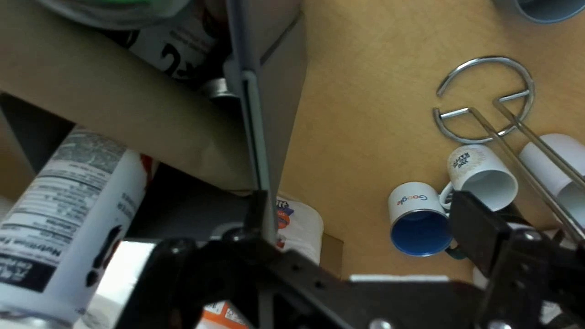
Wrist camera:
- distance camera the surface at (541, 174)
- The camera is 0.465 m from the surface at (541, 174).
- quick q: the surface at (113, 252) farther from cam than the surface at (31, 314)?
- yes
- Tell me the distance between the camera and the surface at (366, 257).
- 0.688 m from the camera.
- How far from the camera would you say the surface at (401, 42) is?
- I'd estimate 0.469 m.
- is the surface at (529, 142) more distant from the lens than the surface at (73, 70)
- yes
